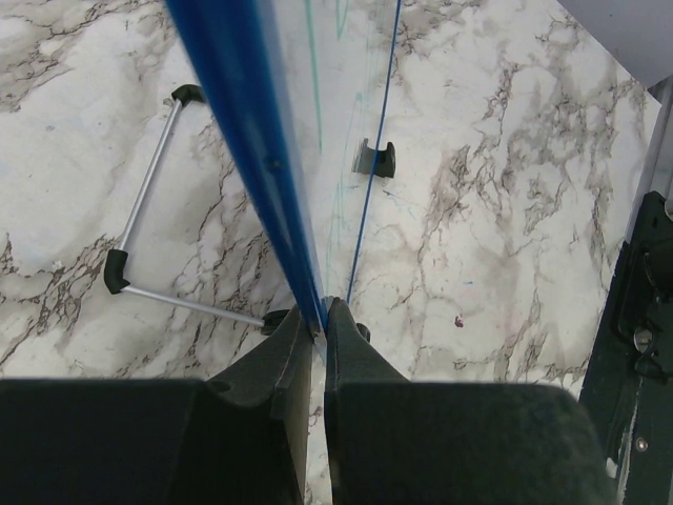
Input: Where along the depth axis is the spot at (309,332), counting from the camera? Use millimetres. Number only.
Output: 116
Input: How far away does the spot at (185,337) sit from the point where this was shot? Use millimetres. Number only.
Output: 255
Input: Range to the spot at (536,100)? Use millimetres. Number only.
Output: 445
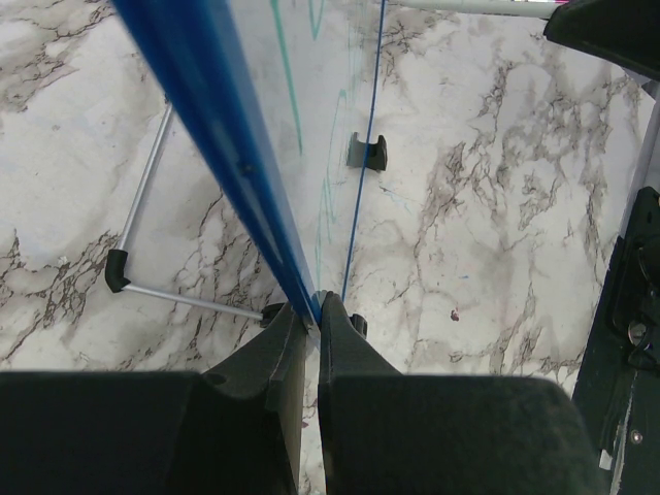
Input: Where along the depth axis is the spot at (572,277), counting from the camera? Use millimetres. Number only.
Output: 397
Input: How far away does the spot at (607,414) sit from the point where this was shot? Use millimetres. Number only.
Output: 368
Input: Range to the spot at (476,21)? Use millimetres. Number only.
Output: 441
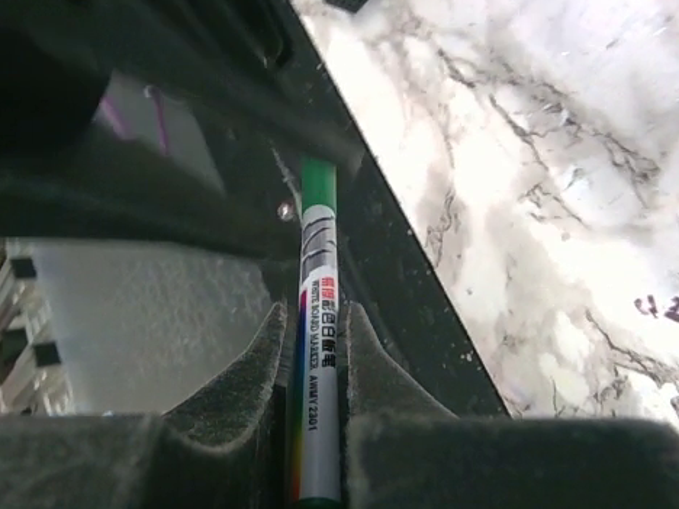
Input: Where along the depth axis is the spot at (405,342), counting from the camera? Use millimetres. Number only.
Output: 321
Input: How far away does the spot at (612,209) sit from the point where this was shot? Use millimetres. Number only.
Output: 239
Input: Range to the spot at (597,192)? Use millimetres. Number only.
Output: 243
